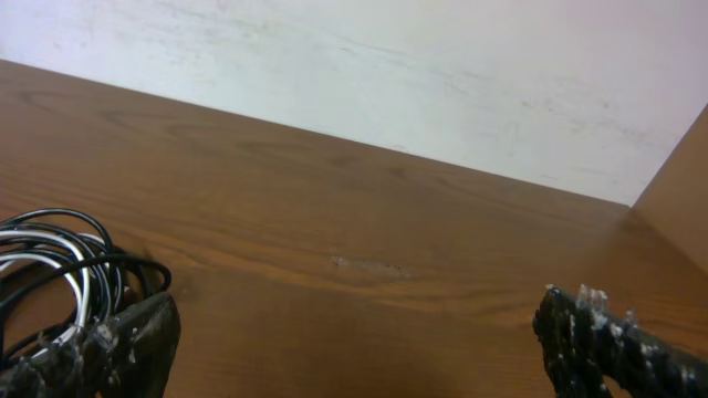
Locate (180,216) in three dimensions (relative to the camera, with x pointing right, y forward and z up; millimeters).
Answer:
(-171, 361, -19)

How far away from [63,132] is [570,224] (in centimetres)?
71.0

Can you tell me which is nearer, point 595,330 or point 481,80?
point 595,330

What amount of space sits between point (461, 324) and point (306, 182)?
0.25 metres

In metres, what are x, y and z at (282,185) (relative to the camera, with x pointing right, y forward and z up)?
(-0.086, 0.453, 0.015)

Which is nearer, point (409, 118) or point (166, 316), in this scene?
point (166, 316)

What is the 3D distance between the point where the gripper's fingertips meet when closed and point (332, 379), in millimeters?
187

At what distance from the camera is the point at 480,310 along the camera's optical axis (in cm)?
34.7

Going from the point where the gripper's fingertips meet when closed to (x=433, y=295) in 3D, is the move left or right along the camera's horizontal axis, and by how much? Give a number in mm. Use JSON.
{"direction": "right", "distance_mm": 81}

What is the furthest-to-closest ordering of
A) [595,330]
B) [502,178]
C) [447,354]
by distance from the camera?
[502,178] > [447,354] > [595,330]

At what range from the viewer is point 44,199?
33.6 centimetres

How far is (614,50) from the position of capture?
0.54 metres

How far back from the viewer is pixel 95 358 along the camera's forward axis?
0.209 feet

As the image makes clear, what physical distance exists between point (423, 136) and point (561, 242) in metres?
0.27

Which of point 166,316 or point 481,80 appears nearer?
point 166,316

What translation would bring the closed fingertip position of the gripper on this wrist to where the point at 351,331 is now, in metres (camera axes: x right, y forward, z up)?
(0.001, 0.198, -0.075)

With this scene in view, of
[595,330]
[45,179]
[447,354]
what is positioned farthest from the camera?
[45,179]

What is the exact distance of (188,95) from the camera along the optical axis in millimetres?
590

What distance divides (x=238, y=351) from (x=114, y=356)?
207 mm

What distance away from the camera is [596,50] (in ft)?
1.76

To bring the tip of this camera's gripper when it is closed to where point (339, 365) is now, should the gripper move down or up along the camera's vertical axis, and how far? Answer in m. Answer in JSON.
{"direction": "down", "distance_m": 0.090}

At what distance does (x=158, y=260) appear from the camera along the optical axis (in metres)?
0.31

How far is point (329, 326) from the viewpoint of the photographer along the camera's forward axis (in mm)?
293

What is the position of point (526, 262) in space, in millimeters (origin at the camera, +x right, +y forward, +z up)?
(214, 435, -79)

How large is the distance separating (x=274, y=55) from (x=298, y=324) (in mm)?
424

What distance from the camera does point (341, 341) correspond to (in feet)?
0.93

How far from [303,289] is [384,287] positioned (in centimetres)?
7.8
